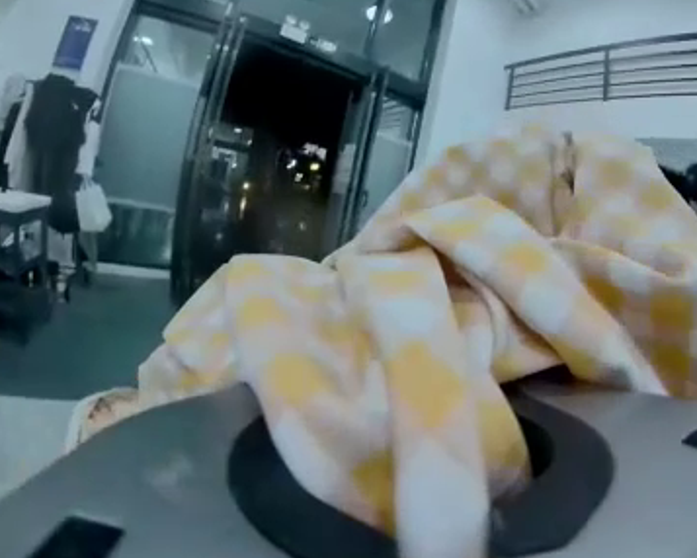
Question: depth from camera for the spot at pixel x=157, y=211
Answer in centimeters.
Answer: I'd say 260.7 cm.

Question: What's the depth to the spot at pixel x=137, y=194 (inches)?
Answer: 97.3 in.

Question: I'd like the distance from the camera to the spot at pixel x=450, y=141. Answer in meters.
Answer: I'd say 3.290 m.

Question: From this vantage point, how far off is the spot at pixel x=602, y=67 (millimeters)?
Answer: Looks like 2068 mm.

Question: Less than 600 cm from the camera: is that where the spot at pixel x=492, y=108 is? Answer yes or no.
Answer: Yes.

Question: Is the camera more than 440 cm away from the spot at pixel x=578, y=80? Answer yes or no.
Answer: No.

